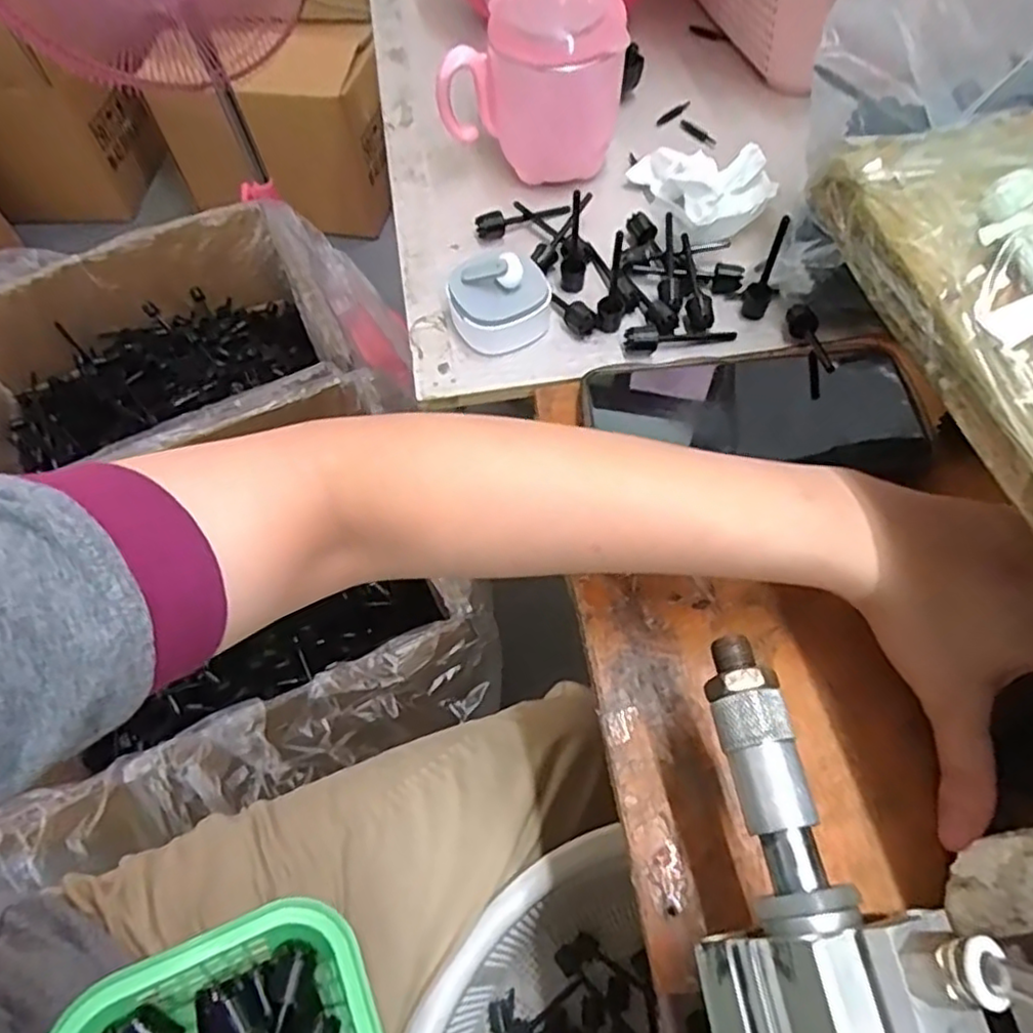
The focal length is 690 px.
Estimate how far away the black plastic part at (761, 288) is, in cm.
37.6
